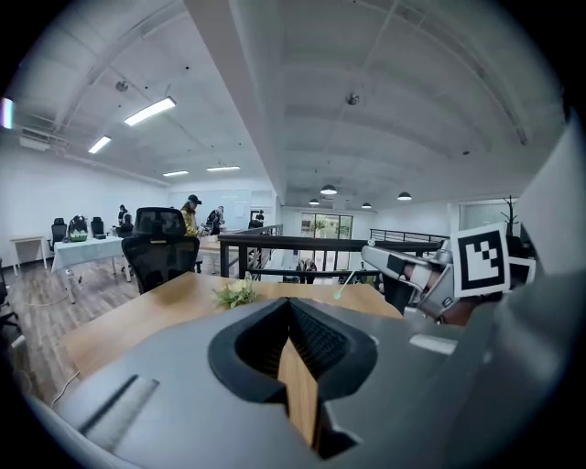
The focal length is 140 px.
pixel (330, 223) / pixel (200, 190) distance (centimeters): 587
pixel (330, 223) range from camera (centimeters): 622
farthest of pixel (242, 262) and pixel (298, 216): pixel (298, 216)
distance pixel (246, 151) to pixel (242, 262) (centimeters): 491
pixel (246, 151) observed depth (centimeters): 448
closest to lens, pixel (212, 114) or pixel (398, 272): pixel (398, 272)
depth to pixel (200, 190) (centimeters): 495
